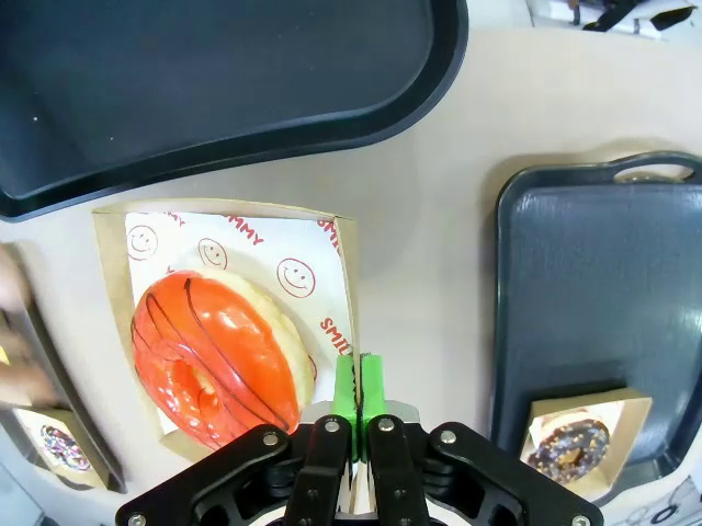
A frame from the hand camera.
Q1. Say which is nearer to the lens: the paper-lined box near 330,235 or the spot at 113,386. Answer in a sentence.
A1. It looks like the paper-lined box near 330,235 is nearer.

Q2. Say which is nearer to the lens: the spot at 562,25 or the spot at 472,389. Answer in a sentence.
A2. It looks like the spot at 562,25 is nearer.

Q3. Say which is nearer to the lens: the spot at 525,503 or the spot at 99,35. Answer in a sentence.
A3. It looks like the spot at 525,503 is nearer.

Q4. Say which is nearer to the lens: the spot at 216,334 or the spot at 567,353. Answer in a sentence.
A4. It looks like the spot at 216,334 is nearer.

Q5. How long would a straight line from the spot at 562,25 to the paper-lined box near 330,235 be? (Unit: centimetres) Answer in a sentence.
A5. It comes to 23.1 centimeters.

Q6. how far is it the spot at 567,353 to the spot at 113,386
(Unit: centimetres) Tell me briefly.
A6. About 48.0 centimeters apart.

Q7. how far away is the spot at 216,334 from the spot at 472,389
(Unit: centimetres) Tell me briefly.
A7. Roughly 26.2 centimeters in a straight line.

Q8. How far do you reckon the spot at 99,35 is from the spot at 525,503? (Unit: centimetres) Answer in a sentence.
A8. They're about 38.5 centimeters apart.

